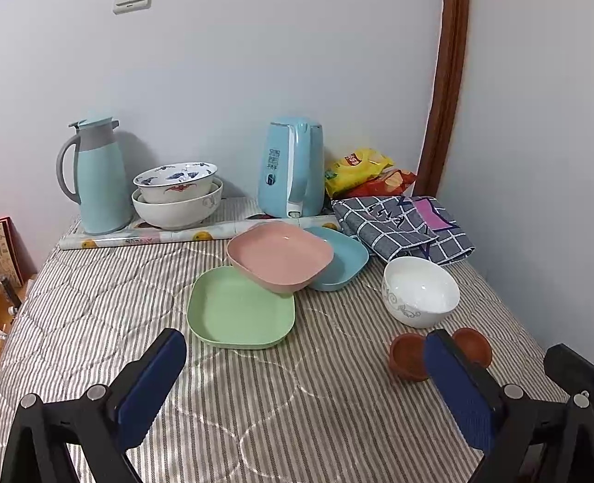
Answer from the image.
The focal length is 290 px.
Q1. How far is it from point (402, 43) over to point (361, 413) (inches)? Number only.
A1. 31.5

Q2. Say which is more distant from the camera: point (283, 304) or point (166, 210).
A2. point (166, 210)

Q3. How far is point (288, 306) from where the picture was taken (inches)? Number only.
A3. 14.9

